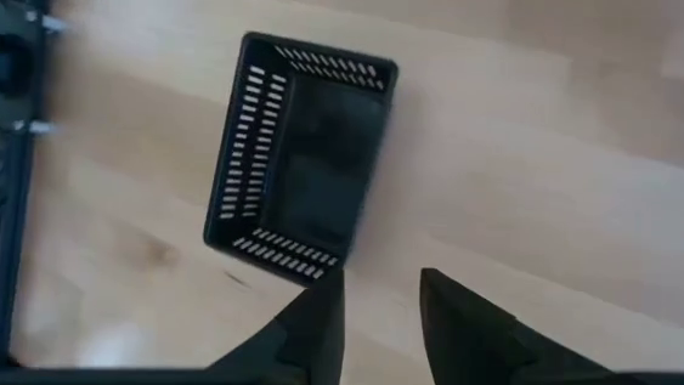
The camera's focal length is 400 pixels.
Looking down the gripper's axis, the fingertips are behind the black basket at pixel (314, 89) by 23.5 cm.
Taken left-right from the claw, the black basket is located 3.8 cm left.
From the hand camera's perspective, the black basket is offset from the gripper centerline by 4.0 cm up.
